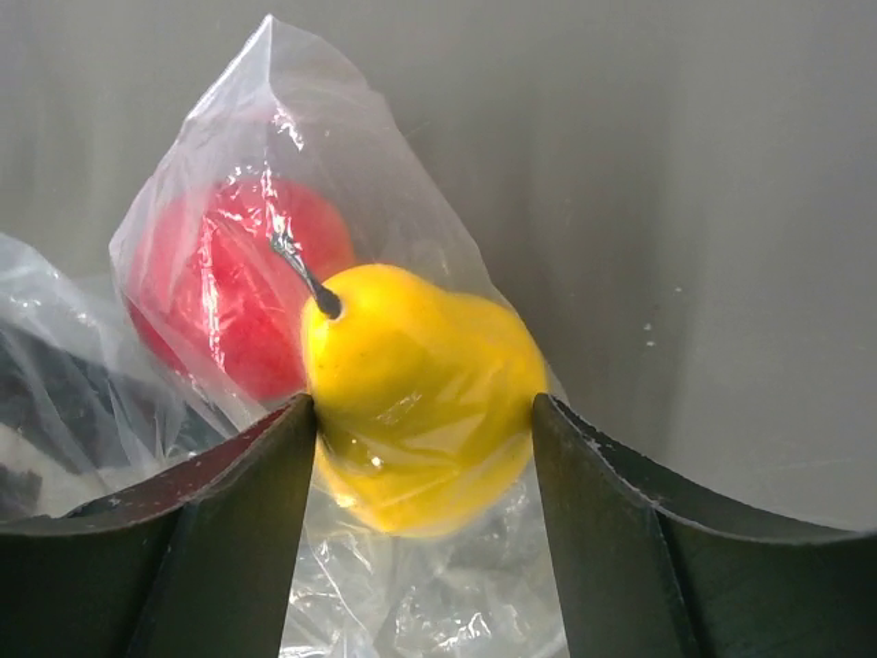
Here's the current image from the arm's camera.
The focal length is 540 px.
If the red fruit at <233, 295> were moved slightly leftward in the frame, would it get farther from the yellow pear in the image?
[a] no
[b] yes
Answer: b
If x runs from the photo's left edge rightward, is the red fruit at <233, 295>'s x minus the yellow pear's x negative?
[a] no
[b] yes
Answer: b
